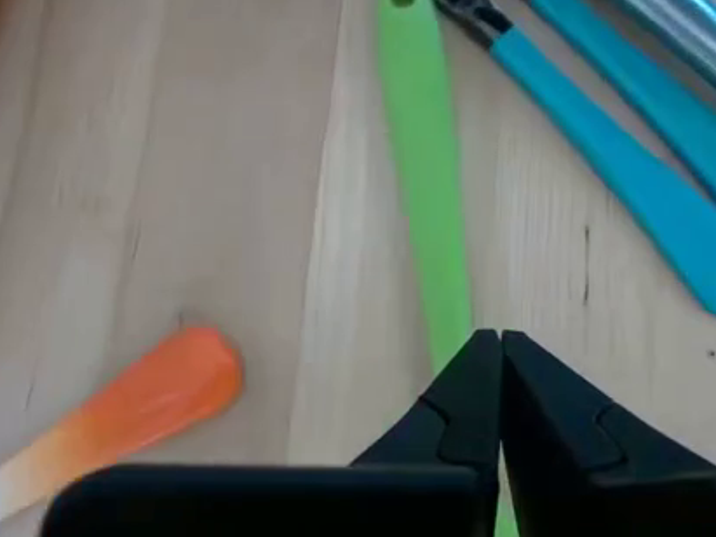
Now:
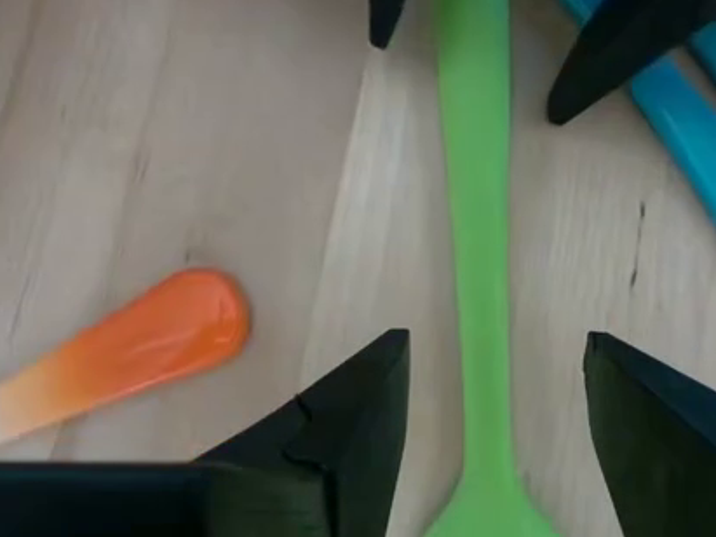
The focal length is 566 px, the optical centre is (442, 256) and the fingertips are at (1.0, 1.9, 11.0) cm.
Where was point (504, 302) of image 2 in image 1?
[469, 329]
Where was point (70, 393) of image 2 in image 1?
[86, 453]
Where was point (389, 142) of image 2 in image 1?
[353, 197]
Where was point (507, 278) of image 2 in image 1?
[471, 306]
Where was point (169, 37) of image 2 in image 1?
[150, 120]
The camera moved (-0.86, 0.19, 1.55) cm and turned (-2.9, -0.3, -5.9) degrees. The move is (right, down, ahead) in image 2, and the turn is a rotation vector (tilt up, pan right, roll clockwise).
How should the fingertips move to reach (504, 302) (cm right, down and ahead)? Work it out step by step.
Match in image 1: (469, 329)
Lens distortion: small
Corrected for the turn = (469, 329) rotated by (2.9, 0.3, 5.9) degrees = (466, 303)
Disparity in x = 466 − 504 = -38 px
Pixels from centre = 466 − 442 = 24 px
Depth = (focal length × move right − pixels from centre × move ahead) / disparity = (566 × (-0.86) − 24 × 1.55) / (-38) = (-486.76 − 37.2) / (-38) = -523.96 / (-38) = 13.8 cm
Right of the camera = (x − centre x) × depth / focal length = (504 − 442) × 13.8 / 566 = 1.5 cm
Down from the camera = (y − centre y) × depth / focal length = (302 − 256) × 13.8 / 566 = 1.1 cm
Offset = (right, down, depth) − fingertips = (1.5, 1.1, 13.8) − (1.0, 1.9, 11.0) = (0.5, -0.8, 2.8) cm
Between the fingers? no
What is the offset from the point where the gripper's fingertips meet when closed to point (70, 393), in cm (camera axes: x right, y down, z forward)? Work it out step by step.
Match in image 1: (86, 453)
Lens distortion: small
Corrected for the turn = (86, 453) rotated by (2.9, 0.3, 5.9) degrees = (79, 384)
Disparity in x = 79 − 70 = 9 px, too small to triangulate
Depth by eye ≈ 12.7 cm
Right of the camera ≈ -8.5 cm
Down from the camera ≈ 3.1 cm
Offset = (right, down, depth) − fingertips = (-8.5, 3.1, 12.7) − (1.0, 1.9, 11.0) = (-9.5, 1.2, 1.7) cm
Between the fingers? no
